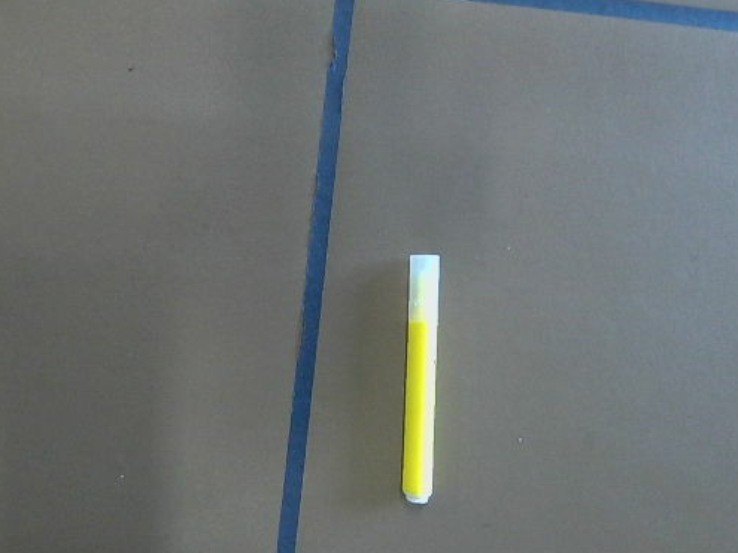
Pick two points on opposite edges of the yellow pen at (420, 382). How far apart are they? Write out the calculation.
Real size ≈ 13.2 cm
Edge pixels: (416, 503), (425, 255)
Size in the image = √((425 − 416)² + (503 − 255)²) = 248 px
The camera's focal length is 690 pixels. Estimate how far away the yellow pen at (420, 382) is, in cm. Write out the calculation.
Distance from the camera = focal length × real size / size in the image = 690 × 13.2 / 248 = 36.7 cm
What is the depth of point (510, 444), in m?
0.377
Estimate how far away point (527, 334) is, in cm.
37.5
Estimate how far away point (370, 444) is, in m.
0.376
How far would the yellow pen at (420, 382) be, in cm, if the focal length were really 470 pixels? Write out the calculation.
Distance from the camera = focal length × real size / size in the image = 470 × 13.2 / 248 = 25.0 cm
